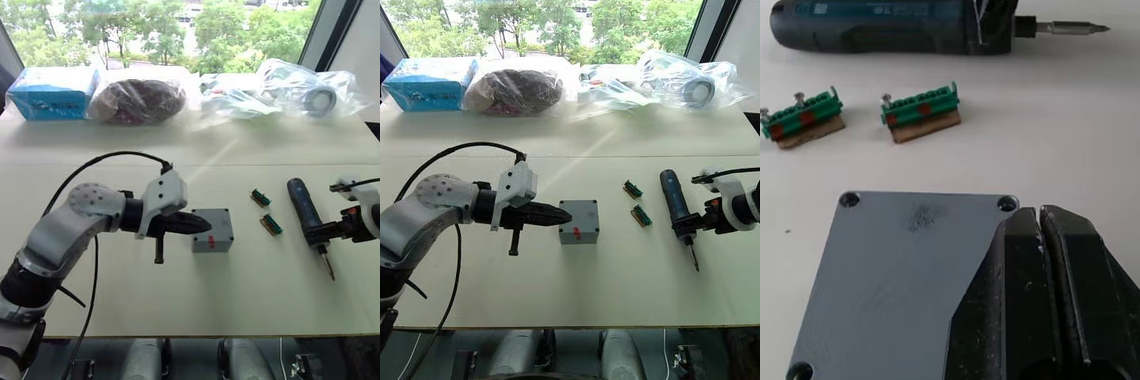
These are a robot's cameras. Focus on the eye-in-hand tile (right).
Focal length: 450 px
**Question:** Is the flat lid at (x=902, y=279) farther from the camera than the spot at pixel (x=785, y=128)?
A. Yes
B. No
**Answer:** B. No

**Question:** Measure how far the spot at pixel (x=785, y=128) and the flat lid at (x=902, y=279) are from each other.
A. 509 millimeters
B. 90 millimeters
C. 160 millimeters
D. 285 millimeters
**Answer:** C. 160 millimeters

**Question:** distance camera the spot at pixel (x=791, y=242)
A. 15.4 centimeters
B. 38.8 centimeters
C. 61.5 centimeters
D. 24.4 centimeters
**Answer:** D. 24.4 centimeters

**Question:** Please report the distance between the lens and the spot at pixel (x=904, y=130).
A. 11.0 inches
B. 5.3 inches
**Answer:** A. 11.0 inches

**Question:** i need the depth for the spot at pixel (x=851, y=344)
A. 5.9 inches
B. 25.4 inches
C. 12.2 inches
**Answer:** A. 5.9 inches

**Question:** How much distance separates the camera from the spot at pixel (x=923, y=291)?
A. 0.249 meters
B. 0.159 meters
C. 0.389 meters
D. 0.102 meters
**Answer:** B. 0.159 meters

